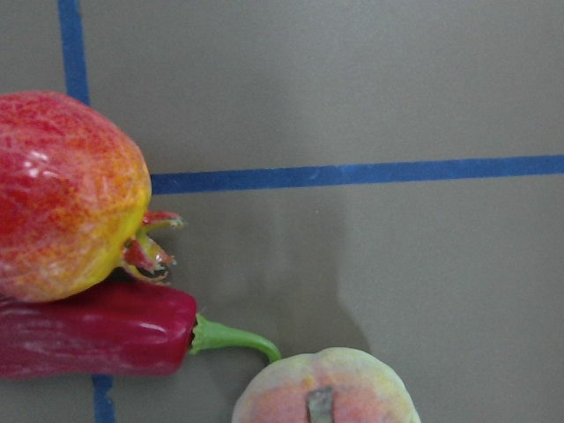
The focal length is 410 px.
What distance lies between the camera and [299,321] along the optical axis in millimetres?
207

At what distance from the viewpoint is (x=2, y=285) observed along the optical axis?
0.136 m

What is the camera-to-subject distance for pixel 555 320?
0.219 meters

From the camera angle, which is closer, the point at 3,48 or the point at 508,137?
the point at 3,48

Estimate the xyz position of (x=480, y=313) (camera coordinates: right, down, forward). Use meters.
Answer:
(0.105, 0.055, 0.215)

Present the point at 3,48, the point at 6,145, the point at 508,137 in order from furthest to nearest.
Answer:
the point at 508,137 > the point at 3,48 > the point at 6,145

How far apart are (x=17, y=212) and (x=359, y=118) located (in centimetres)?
15.0

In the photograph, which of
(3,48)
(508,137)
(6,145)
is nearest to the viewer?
(6,145)

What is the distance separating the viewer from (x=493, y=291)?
0.705ft

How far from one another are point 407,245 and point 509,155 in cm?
7.0

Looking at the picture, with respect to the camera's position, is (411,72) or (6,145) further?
(411,72)

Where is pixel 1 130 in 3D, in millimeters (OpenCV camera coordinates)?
(-88, -25, 126)

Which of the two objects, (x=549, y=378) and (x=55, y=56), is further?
(x=549, y=378)

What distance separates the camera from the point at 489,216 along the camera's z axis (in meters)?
0.211

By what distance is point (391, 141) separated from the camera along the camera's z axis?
0.669ft

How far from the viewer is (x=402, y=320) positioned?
0.696 feet

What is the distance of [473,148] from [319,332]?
0.403 ft

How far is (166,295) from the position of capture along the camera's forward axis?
181 millimetres

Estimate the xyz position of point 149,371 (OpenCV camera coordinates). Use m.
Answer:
(-0.056, 0.068, 0.170)

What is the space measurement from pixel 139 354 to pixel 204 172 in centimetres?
8.6

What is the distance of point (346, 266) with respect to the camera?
0.207m

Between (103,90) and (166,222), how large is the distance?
0.078 meters

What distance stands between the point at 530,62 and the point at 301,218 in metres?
0.141
